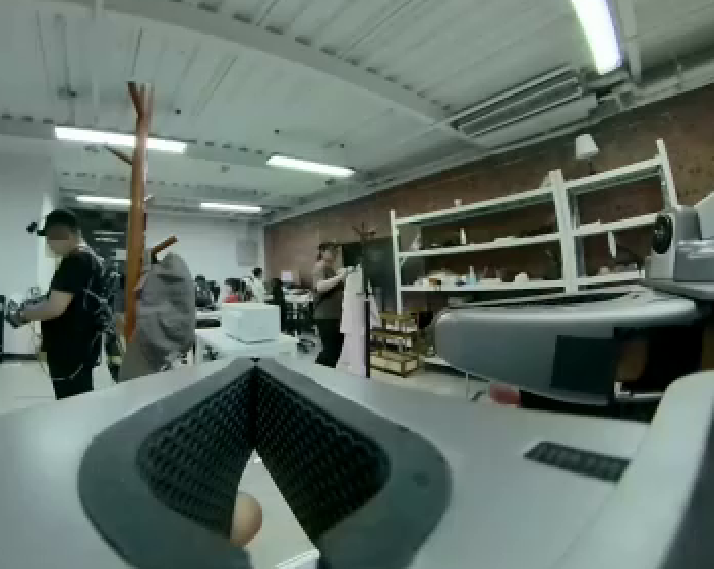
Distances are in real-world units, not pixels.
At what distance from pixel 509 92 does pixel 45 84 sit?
4224 millimetres

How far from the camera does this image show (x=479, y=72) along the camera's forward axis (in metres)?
2.390

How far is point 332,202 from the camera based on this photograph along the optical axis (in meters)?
5.025

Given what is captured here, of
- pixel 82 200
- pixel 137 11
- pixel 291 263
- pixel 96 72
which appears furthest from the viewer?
pixel 291 263

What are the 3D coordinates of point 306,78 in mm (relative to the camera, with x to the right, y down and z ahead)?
(-327, -1689, 2160)

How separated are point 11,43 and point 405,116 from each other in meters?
3.703

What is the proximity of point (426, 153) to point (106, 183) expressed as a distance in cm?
491.3

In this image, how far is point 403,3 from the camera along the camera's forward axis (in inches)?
58.85

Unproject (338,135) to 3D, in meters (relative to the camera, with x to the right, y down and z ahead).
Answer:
(-0.141, -1.742, 3.384)

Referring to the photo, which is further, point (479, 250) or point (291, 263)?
point (291, 263)

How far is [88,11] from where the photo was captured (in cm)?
73.6

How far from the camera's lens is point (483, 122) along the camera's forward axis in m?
3.070

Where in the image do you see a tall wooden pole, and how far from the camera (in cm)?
(139, 165), 48.0 cm

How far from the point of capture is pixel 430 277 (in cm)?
384.3

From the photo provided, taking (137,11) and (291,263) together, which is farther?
(291,263)

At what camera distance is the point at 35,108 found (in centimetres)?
149.7

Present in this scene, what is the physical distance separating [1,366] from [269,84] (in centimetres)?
448.9

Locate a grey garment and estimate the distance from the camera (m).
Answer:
(161, 309), 0.462 m

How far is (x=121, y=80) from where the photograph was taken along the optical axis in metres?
1.578
